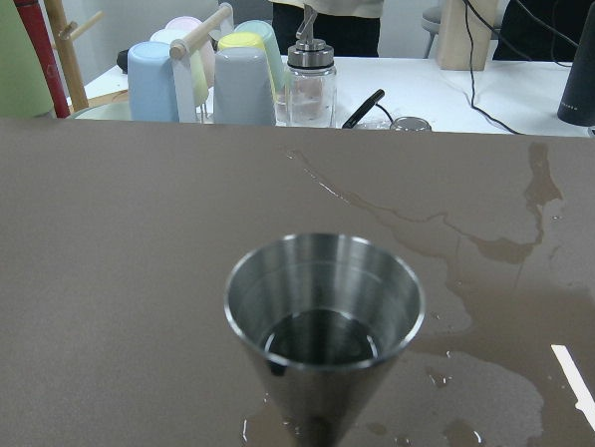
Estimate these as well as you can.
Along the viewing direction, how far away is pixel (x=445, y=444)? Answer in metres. Around 0.199m
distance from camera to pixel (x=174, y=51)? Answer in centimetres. Around 47.8cm
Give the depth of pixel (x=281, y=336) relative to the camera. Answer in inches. Around 5.3in
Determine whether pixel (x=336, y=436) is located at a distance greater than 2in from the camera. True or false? True
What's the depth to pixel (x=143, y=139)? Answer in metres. Around 0.462m
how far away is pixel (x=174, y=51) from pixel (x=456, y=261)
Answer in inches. Around 13.9in
